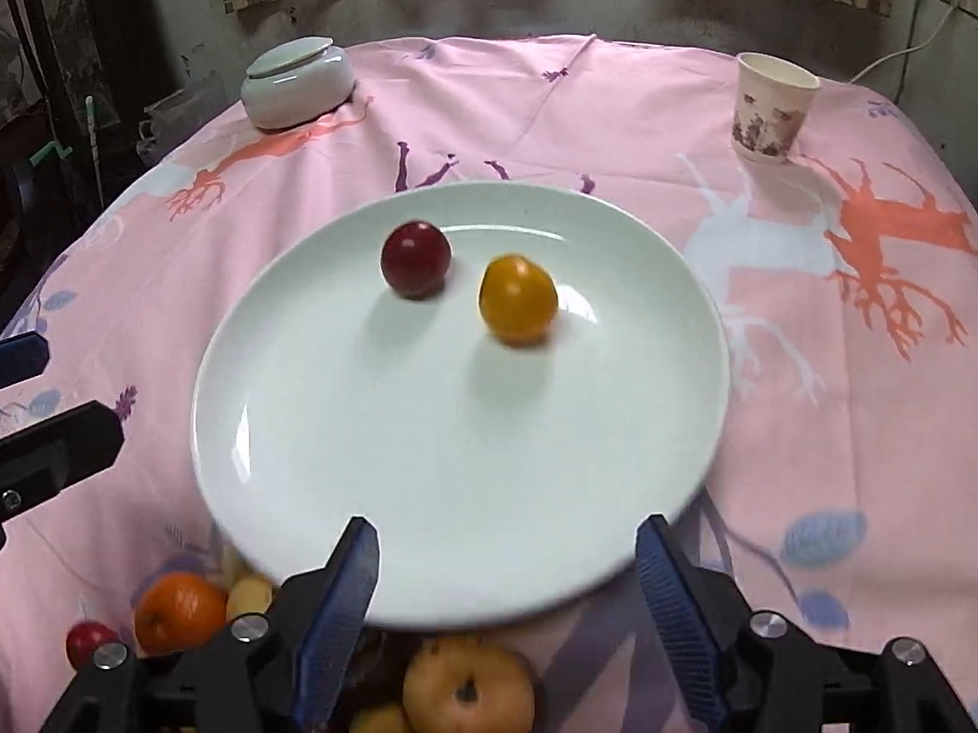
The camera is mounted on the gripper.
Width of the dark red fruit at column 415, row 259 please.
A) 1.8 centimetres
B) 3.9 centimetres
B) 3.9 centimetres
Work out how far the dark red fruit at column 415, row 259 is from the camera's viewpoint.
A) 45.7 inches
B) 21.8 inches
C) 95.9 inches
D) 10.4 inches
D) 10.4 inches
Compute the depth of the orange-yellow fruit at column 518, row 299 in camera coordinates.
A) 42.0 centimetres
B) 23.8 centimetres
B) 23.8 centimetres
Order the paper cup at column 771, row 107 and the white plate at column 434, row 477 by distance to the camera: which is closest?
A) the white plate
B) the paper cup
A) the white plate
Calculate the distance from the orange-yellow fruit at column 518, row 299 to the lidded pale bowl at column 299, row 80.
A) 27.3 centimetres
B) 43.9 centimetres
B) 43.9 centimetres
